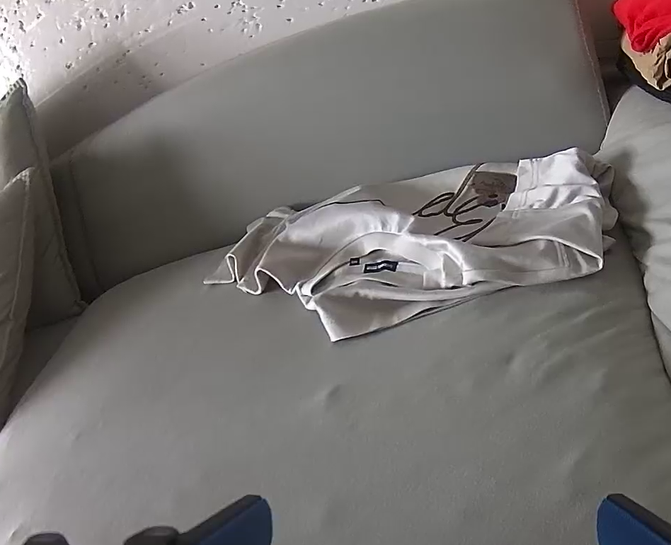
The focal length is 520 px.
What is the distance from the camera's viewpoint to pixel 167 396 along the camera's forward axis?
473 millimetres

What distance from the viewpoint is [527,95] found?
0.593 metres

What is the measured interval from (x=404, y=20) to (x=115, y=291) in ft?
1.956

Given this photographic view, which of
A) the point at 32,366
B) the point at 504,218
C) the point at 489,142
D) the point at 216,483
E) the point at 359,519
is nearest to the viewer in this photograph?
the point at 359,519

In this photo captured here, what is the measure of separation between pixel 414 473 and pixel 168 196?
0.654 metres

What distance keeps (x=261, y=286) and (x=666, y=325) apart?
1.344 ft

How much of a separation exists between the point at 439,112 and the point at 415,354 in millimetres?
373

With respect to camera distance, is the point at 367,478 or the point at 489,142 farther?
the point at 489,142

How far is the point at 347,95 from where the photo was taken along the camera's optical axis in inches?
26.42

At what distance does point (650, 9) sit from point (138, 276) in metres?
0.810

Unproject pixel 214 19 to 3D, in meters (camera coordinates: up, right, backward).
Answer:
(0.423, -0.213, -0.784)

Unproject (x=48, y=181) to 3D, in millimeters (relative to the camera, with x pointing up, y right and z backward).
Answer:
(185, -524, -842)

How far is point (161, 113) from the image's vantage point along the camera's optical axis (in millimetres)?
777

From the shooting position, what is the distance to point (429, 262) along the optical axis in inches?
18.84

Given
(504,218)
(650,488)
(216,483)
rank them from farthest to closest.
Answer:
(504,218) > (216,483) > (650,488)

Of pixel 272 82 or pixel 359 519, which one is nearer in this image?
pixel 359 519

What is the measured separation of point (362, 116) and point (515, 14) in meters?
0.237

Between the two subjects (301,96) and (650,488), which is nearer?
(650,488)

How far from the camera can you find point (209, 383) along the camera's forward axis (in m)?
0.463

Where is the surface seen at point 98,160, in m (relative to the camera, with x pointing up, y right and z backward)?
(0.209, -0.418, -0.840)

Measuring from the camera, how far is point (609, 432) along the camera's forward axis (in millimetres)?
246

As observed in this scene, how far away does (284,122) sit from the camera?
27.90 inches

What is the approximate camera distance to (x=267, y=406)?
0.398 m
